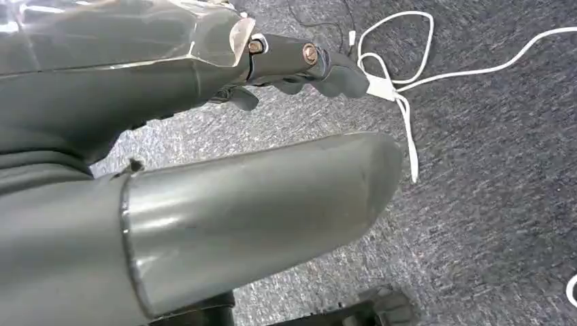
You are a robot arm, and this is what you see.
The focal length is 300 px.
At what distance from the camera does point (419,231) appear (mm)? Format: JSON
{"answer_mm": 569}
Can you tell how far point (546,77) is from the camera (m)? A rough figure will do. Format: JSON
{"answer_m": 0.55}
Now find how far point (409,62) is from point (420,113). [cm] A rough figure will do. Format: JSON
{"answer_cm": 13}
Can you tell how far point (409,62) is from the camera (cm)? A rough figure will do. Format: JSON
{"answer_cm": 68}
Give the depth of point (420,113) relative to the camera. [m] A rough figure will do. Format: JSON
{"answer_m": 0.63}
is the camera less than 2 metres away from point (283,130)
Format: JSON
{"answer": true}
